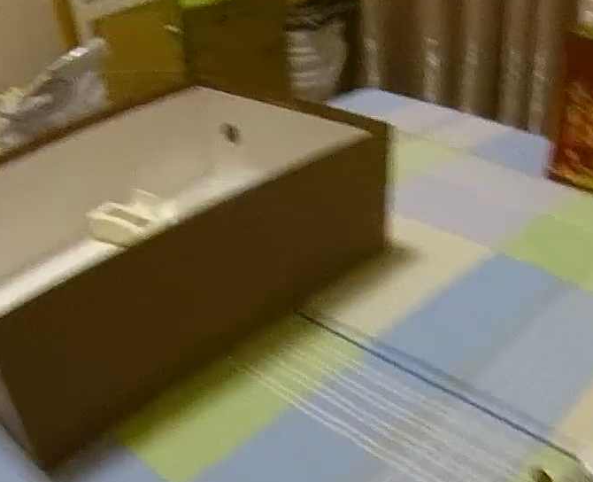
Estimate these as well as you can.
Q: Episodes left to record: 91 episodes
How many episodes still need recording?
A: There are 91 episodes left to record.
Q: Looking at this photo, would you say pixel column 321, row 252 is nearer to the camera than pixel column 39, row 308? Format: JSON
A: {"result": false}
Q: How far back from the lens is the box at pixel column 180, row 291, in m? Format: JSON
A: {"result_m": 0.409}
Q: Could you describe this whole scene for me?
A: A long open box with a brown outside and a pale inside sits on a surface covered by a patchwork-patterned cloth, with a small cream-colored object inside it. Behind it are some yellowish and dark items, a crinkled silvery thing on the left and brownish curtains. A red patterned object stands at the right edge, and the picture is somewhat blurry.
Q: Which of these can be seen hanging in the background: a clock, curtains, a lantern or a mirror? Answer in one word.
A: Curtains
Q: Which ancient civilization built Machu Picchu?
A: Machu Picchu was built by the Inca in the fifteenth century.
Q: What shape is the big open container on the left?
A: A long rectangular box
